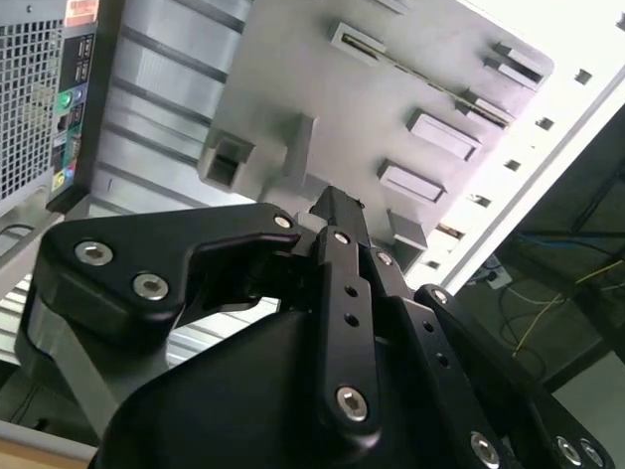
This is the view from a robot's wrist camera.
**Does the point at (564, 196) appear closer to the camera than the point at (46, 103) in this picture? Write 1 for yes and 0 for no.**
0

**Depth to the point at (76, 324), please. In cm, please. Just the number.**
7.2

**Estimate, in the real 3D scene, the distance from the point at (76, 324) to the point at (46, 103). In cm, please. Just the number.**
24.5

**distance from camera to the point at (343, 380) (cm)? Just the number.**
6.9

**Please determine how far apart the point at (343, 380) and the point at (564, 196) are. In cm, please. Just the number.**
136.0

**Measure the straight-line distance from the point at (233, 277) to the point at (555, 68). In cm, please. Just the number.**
30.8

